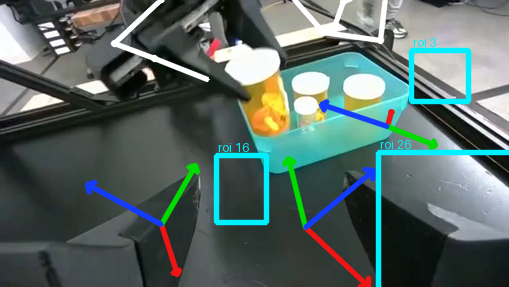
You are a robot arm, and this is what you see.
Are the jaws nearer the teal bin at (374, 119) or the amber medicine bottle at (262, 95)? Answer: amber medicine bottle
